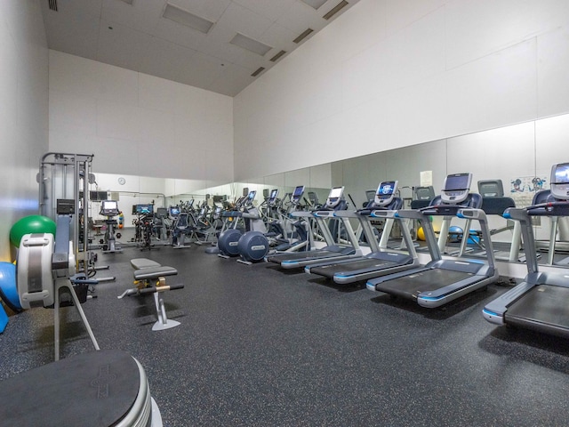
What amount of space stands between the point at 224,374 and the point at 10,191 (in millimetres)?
3967

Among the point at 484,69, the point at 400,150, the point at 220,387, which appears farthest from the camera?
the point at 400,150

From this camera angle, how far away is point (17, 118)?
13.1 feet

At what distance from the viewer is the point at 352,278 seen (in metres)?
3.35

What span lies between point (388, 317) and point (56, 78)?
9906mm

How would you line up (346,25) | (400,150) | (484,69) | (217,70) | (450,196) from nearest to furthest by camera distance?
(450,196)
(484,69)
(400,150)
(346,25)
(217,70)

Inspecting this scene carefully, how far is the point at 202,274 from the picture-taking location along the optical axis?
4387 mm

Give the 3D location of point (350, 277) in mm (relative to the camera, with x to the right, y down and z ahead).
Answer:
(798, 777, 3346)

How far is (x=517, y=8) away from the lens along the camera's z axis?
12.4 feet

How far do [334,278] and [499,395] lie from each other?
1.99 meters

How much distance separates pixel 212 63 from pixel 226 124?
239 centimetres

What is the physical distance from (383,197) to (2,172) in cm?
490

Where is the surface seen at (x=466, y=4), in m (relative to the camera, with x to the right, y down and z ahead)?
(2.80, -3.23, 4.28)

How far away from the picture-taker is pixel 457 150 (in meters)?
4.38

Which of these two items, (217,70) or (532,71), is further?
(217,70)

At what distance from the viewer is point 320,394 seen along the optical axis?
4.80 ft

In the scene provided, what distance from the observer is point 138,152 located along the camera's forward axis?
28.3ft

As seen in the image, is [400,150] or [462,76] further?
[400,150]

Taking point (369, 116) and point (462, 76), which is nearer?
point (462, 76)

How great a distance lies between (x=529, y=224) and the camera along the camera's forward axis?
267 centimetres

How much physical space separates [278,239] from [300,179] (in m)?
1.82

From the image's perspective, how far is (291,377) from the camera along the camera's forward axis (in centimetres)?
161

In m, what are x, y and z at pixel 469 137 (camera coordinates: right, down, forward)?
(2.83, -1.16, 4.24)
